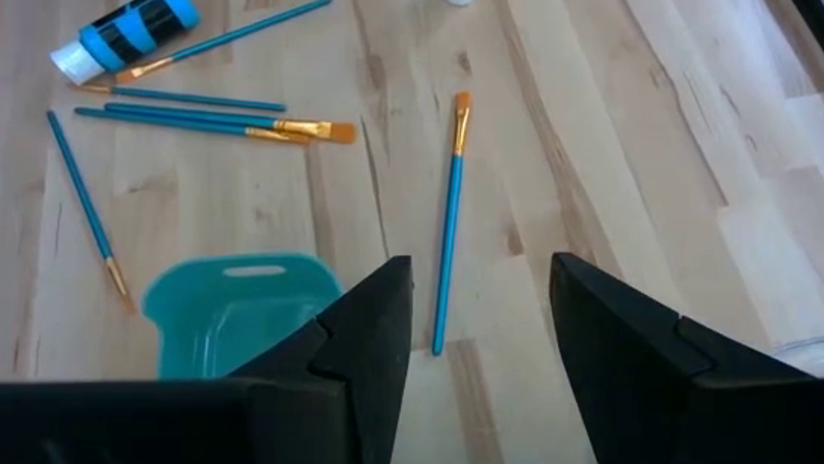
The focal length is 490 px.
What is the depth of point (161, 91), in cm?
36.2
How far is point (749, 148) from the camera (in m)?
0.349
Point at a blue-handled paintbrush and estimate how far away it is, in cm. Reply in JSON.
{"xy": [52, 118], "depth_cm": 35.3}
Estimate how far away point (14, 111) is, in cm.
35.6
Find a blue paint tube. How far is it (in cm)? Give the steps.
Position in the image: (133, 29)
Endpoints: (61, 70), (190, 0)
Size in pixels = sqrt((190 - 61)**2 + (70 - 0)**2) = 147 px
Actual size ~ 10.3 cm
Depth = focal length * actual size / size in pixels = 490 * 10.3 / 147 = 34.3 cm
